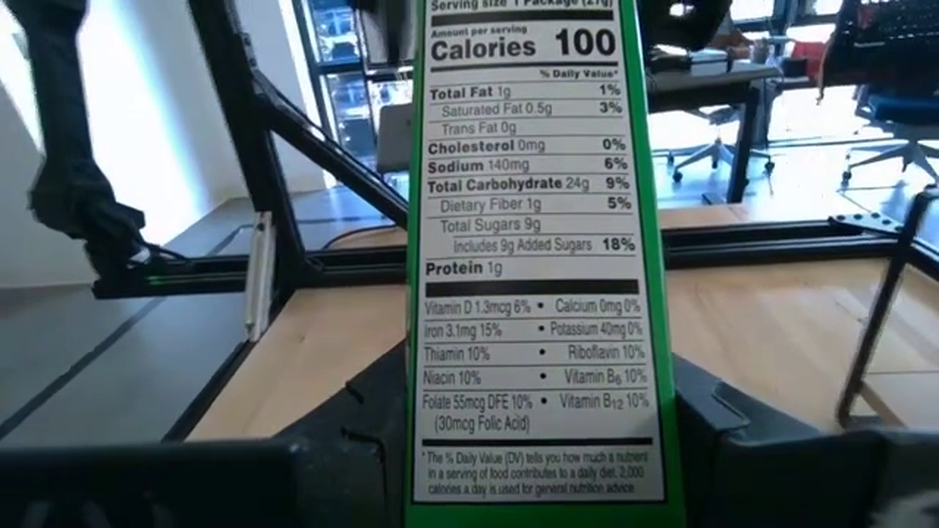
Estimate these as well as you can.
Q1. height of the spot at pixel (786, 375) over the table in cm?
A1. 0.0 centimetres.

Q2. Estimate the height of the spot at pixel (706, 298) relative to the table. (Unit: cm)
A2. 0.0 centimetres.

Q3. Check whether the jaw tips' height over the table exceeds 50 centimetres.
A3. No.

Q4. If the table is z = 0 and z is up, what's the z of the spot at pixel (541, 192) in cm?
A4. 27.4 centimetres.

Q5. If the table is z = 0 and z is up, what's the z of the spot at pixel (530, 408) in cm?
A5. 25.1 centimetres.

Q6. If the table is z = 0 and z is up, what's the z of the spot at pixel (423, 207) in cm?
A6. 27.4 centimetres.

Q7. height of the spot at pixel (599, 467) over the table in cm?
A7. 24.4 centimetres.

